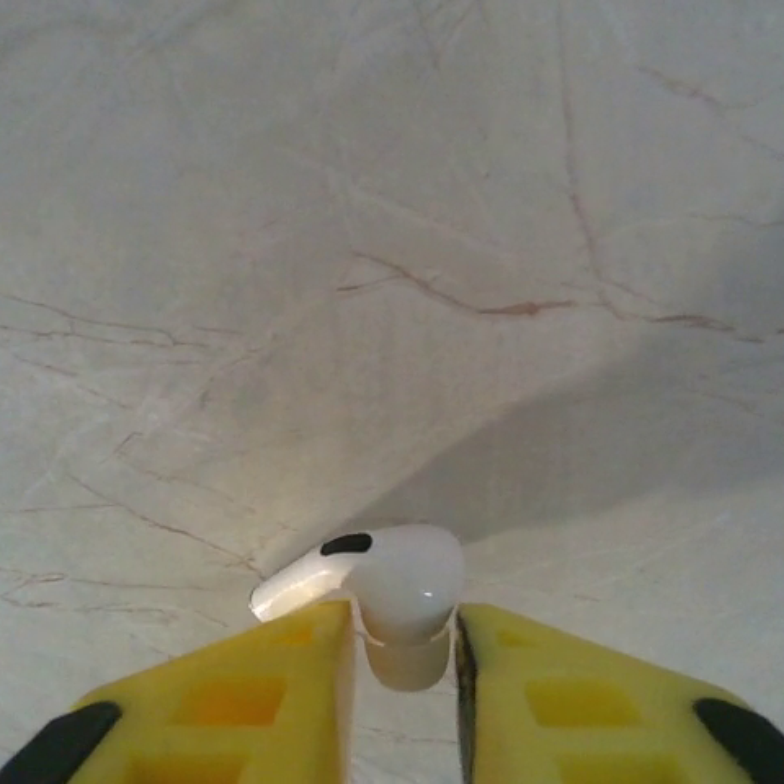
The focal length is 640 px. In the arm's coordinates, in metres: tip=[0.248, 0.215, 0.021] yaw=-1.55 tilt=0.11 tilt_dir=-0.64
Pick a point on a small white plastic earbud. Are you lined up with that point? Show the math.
Small white plastic earbud: pixel (405, 570)
Where the gripper would land: (406, 636)
Gap right in the picture ≈ 0.000 m
Gap up in the picture ≈ 0.009 m
Picture right, in the arm's axes = (cos(yaw), sin(yaw)) = (cos(-1.55), sin(-1.55)) = (0.021, -1.000)
Picture up, in the arm's axes = (-sin(yaw), cos(yaw)) = (1.000, 0.021)
Move = gap right * picture right + gap up * picture up = 0.000 * (0.021, -1.000) + 0.009 * (1.000, 0.021) = (0.009, 0.000) m
Goal = tip + move = (0.248, 0.215) + (0.009, 0.000) = (0.257, 0.215) m
Distance to move = sqrt(0.009^2 + 0.000^2) = 0.009 m
Lined up (within 0.02 m)? 0.009 < 0.02, so yes
